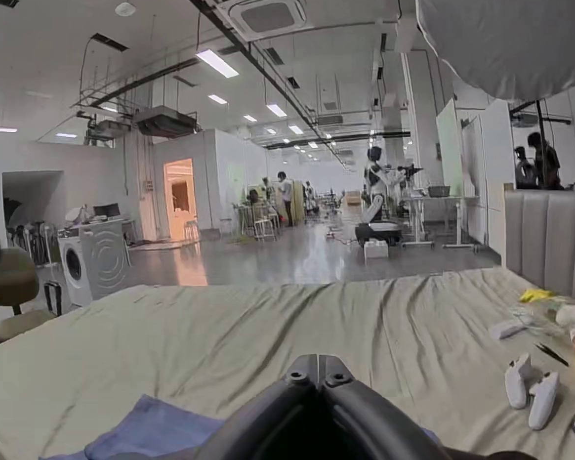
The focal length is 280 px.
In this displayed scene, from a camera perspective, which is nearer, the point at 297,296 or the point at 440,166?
the point at 297,296

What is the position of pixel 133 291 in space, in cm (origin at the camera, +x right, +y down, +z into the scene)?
(-82.9, 31.6, 134.5)

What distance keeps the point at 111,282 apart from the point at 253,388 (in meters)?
2.69

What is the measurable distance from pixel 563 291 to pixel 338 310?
754 mm

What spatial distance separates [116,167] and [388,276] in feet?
25.20

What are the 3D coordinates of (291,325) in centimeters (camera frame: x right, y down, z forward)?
(0.8, 28.7, 81.4)

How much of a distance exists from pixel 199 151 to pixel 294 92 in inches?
128.48

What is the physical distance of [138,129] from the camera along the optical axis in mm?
6604

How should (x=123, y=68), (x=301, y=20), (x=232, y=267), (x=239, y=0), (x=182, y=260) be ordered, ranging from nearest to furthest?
(x=239, y=0) < (x=301, y=20) < (x=232, y=267) < (x=182, y=260) < (x=123, y=68)

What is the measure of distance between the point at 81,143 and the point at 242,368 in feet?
27.48

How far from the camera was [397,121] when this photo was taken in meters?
6.69

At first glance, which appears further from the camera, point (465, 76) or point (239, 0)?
point (239, 0)

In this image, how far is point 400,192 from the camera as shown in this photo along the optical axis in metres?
4.43

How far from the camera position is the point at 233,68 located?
15.234 feet

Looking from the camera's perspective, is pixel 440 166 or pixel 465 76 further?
pixel 440 166

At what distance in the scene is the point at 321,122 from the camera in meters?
7.54

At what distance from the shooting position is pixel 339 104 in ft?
24.62

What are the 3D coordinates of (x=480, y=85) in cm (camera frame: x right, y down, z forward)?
(86.6, -68.1, 96.9)

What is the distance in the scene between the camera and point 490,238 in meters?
2.82

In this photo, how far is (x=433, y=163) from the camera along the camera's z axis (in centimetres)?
514.6

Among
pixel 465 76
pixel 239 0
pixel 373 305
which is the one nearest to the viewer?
pixel 373 305

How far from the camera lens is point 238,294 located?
115.1 centimetres

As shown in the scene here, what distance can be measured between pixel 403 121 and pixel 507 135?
5187 mm
